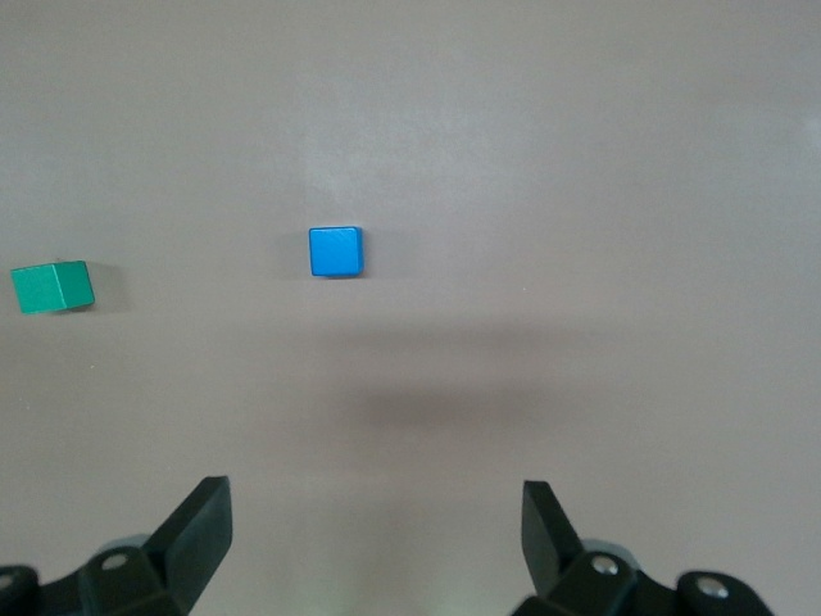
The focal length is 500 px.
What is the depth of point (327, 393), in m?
0.59
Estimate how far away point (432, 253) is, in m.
0.56
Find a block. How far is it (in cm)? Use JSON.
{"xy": [49, 288], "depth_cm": 52.2}
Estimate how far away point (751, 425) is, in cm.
58.7
